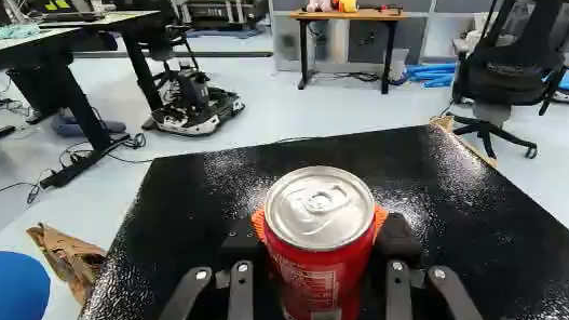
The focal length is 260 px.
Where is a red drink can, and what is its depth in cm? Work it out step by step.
Location: (319, 209)
Opposite edges: (269, 252), (369, 252)
Size in pixels = 369 - 269 = 100 px
Actual size ≈ 5.1 cm
Distance from the camera = focal length * actual size / size in pixels = 260 * 5.1 / 100 = 13.3 cm
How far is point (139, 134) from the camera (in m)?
1.989
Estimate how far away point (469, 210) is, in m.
0.292
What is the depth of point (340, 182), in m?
0.144
